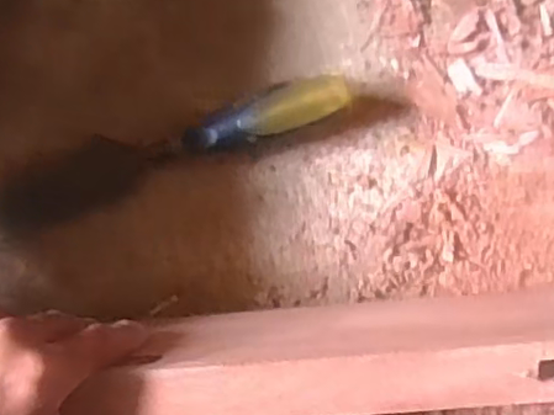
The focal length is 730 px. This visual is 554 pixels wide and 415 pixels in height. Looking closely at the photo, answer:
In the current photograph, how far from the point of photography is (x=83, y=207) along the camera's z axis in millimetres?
459

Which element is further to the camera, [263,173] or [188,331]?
[263,173]

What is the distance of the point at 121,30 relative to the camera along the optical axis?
18.06 inches

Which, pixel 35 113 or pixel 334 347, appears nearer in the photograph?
pixel 334 347

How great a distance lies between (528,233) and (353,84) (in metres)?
0.148

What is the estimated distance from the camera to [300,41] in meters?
0.476

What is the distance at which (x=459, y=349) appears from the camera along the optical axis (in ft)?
1.154

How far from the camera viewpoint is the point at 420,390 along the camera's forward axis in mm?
350

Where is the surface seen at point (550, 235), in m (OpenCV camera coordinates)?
(0.174, 0.018, 0.490)

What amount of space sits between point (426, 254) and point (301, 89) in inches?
5.43

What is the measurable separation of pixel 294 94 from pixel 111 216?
0.139 meters

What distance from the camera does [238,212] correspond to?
473 mm

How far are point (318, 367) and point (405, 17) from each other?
24.4cm

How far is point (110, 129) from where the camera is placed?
18.18 inches

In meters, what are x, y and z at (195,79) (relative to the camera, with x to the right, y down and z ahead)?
(-0.053, -0.082, 0.468)

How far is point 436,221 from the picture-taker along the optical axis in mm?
487

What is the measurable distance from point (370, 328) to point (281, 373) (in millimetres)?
62

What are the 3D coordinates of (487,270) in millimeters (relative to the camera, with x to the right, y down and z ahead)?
(136, 41, 493)

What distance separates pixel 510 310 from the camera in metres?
0.410

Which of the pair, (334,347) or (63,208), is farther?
(63,208)

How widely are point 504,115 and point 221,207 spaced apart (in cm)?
18.7
